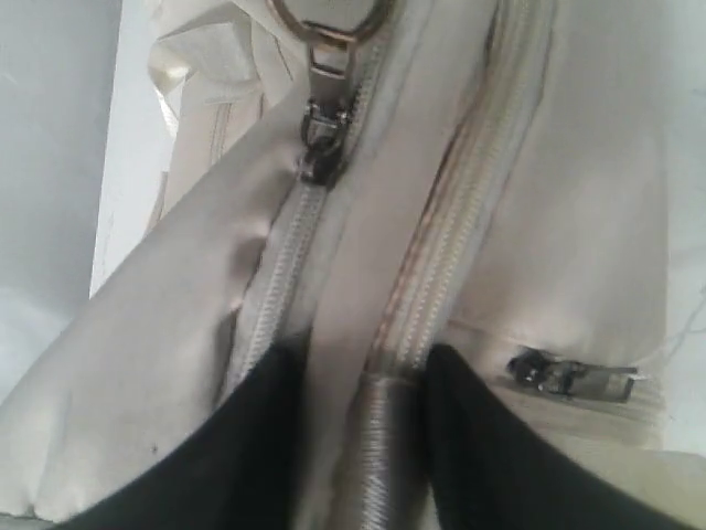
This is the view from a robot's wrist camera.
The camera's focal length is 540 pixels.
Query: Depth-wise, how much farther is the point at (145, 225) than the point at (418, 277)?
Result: approx. 437 mm
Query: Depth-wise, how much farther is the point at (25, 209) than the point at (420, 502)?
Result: approx. 517 mm
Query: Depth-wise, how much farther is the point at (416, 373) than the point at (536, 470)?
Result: approx. 31 mm
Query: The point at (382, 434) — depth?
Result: approx. 97 mm
